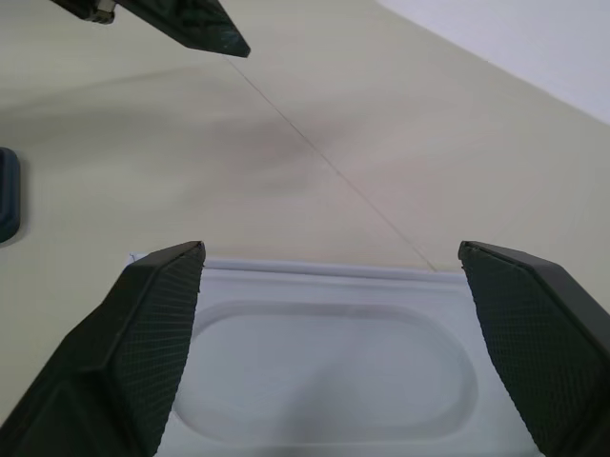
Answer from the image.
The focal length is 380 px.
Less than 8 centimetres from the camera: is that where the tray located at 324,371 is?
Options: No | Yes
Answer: No
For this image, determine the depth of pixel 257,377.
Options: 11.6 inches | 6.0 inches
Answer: 6.0 inches
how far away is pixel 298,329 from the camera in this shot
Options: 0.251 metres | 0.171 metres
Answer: 0.171 metres
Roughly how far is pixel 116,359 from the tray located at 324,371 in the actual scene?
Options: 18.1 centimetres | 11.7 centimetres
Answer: 11.7 centimetres
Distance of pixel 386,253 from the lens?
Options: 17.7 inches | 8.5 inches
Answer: 8.5 inches
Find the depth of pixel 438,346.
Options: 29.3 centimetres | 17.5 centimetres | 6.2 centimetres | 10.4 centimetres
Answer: 17.5 centimetres
